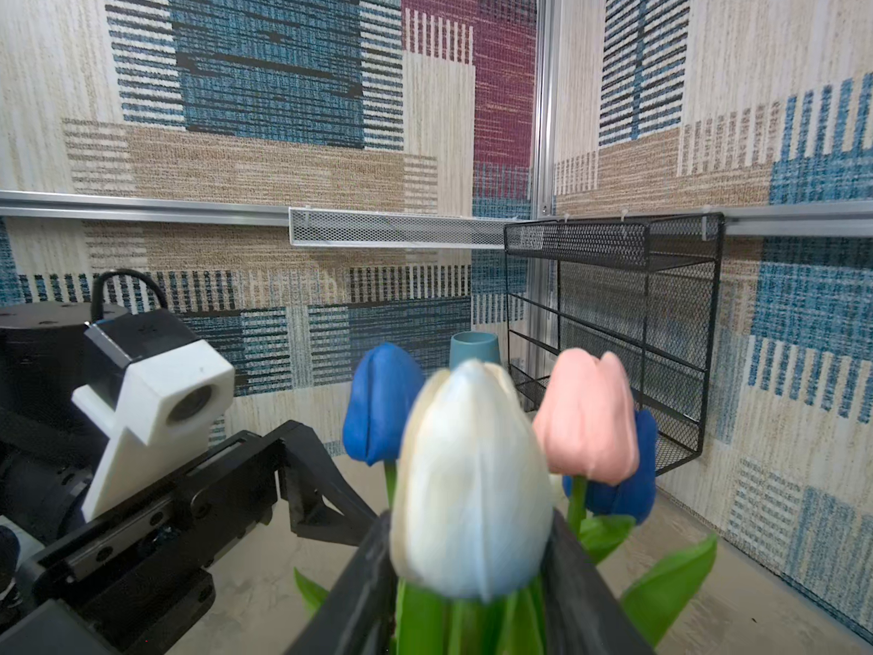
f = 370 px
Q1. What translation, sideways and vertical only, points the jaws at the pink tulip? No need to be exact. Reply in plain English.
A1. 36 mm right and 11 mm up, roughly.

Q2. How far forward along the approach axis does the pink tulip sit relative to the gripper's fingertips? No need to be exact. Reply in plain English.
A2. About 27 mm, forward only.

